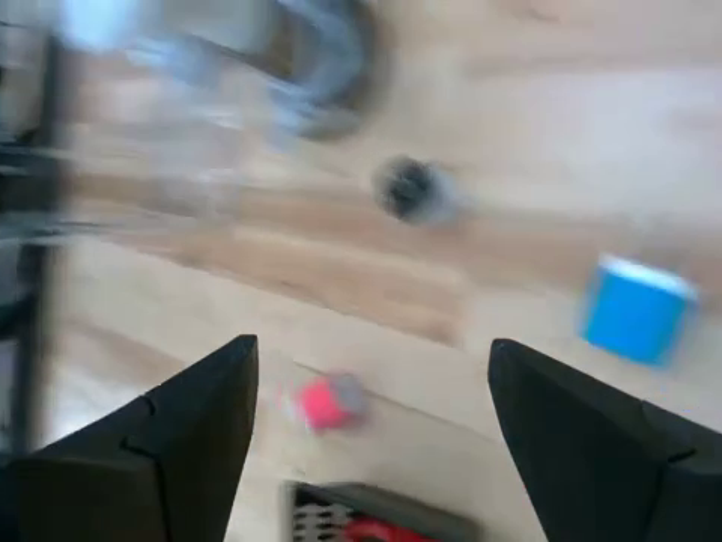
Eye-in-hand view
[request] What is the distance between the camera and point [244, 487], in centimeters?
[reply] 38.4 cm.
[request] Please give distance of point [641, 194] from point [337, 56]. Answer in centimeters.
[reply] 18.7 cm.
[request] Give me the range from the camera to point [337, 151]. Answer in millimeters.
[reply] 341 mm.
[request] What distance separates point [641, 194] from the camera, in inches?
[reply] 9.4 in.
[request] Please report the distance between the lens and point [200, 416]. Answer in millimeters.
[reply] 69 mm.
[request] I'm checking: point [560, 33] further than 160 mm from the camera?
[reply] Yes.
